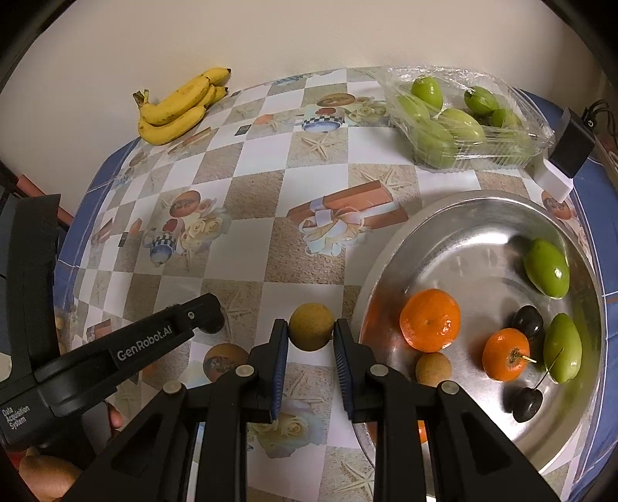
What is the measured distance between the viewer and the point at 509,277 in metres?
0.14

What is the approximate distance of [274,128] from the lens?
271 millimetres

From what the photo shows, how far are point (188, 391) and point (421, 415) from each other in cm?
8.3

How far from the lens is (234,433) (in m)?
0.05

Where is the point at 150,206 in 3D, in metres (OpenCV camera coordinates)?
(-0.233, -0.088, 0.288)

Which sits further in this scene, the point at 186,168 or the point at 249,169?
the point at 186,168

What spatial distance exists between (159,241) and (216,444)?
273 mm

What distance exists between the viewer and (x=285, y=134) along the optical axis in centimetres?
26.0

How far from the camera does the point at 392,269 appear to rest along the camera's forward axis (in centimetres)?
14.7

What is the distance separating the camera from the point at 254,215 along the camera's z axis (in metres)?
0.22

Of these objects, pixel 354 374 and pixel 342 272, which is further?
pixel 342 272

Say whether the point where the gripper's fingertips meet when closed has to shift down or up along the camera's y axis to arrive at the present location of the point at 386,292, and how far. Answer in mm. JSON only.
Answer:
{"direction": "up", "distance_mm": 19}

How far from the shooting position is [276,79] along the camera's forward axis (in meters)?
0.34

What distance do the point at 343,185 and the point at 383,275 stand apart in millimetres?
107

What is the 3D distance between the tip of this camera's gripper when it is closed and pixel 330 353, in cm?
4.6

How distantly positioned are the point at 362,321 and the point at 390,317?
0.03 meters

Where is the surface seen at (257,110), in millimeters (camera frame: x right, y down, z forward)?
(-79, -240, 304)

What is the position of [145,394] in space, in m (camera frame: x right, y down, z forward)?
(-0.175, 0.139, 0.183)

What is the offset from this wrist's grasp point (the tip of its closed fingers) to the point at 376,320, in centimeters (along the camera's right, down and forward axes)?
(4.1, -0.2, 1.2)

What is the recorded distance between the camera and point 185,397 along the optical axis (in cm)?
6.4

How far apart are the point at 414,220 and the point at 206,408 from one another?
0.514 feet

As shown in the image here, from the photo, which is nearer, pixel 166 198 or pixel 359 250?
pixel 359 250

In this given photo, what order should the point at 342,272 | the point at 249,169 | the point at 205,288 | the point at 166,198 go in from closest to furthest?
the point at 342,272, the point at 205,288, the point at 249,169, the point at 166,198

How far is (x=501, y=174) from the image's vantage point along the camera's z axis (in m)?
0.17

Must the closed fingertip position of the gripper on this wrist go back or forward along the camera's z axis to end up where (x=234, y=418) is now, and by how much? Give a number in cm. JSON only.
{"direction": "back", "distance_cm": 7.4}

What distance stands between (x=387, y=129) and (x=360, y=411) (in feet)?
0.88

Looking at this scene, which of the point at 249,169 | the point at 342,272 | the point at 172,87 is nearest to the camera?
the point at 342,272
